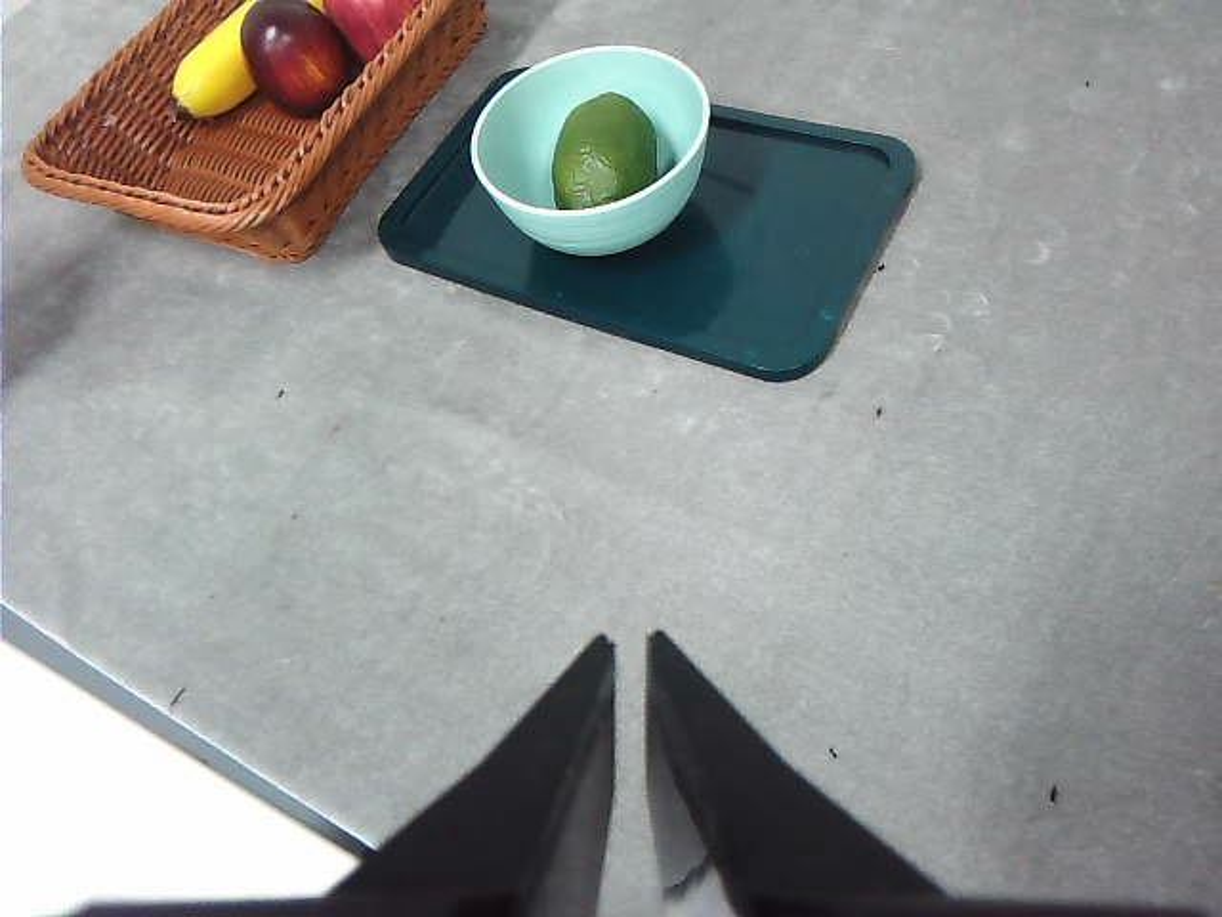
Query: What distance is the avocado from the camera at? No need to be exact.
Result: Maybe 42 cm.
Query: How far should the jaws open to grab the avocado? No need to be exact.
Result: Around 5 cm, I'd say.
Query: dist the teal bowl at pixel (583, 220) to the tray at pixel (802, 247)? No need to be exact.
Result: It's about 12 cm.
